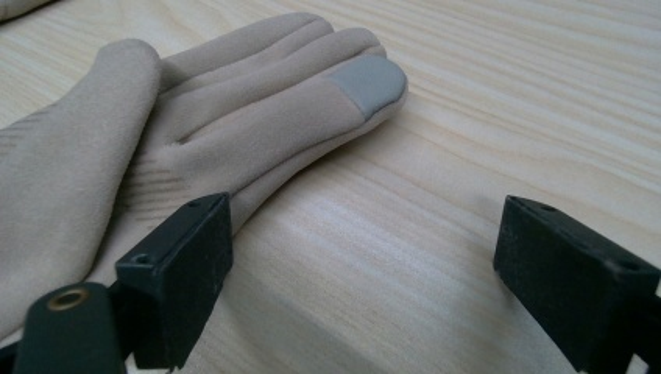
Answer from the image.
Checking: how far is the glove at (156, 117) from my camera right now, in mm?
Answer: 103 millimetres
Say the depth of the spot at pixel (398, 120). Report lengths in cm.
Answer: 12.9 centimetres
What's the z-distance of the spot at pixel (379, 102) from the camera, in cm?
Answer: 10.9 centimetres
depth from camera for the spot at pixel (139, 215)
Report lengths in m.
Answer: 0.093 metres
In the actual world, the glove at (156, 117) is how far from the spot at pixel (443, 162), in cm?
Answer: 9.5 centimetres
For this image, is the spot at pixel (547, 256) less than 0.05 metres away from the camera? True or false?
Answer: false
